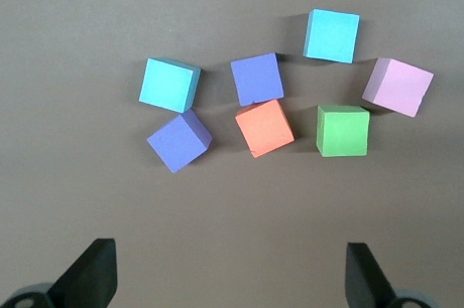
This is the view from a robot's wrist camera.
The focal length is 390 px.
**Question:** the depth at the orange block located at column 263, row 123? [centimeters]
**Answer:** 52.2 centimeters

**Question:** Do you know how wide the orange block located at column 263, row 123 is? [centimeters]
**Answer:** 5.9 centimeters

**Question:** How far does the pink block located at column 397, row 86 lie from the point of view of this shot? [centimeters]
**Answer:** 50.8 centimeters

